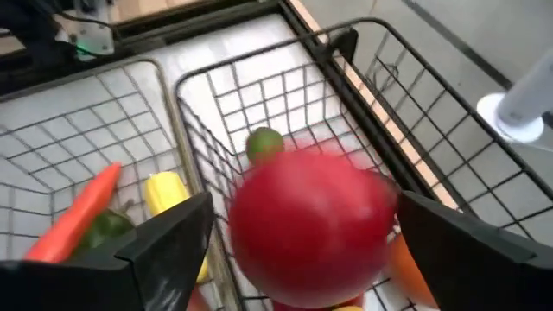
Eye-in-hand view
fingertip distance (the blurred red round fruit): 1.0in
